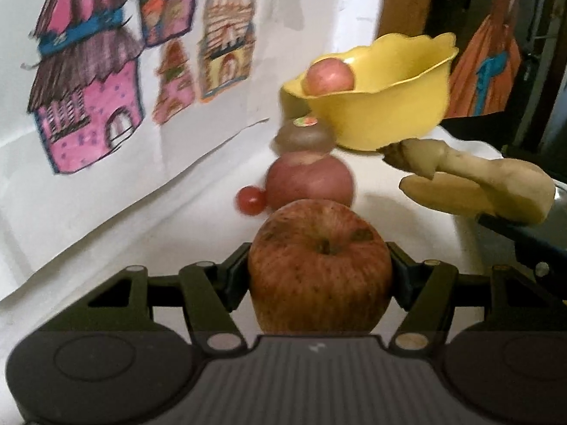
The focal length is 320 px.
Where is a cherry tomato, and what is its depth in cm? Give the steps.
Pixel: (251, 200)
Endpoints: (250, 185), (250, 215)
Apparent size = 215 - 185 = 30 px
Physical size ~ 2.5 cm
Depth = focal length * physical size / apparent size = 320 * 2.5 / 30 = 26.7 cm
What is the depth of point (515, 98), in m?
1.228
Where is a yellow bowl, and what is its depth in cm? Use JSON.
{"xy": [393, 119], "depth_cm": 32.4}
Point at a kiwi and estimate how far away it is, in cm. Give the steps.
Pixel: (303, 136)
Endpoints: (274, 137), (333, 133)
Apparent size = sqrt((333 - 274)**2 + (137 - 133)**2) = 59 px
Physical size ~ 6.2 cm
Depth = focal length * physical size / apparent size = 320 * 6.2 / 59 = 33.6 cm
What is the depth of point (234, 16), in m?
0.246
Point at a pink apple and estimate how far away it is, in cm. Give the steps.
Pixel: (328, 78)
Endpoints: (304, 80), (352, 72)
Apparent size = sqrt((352 - 304)**2 + (80 - 72)**2) = 49 px
Physical size ~ 6.1 cm
Depth = focal length * physical size / apparent size = 320 * 6.1 / 49 = 39.8 cm
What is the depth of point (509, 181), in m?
0.113
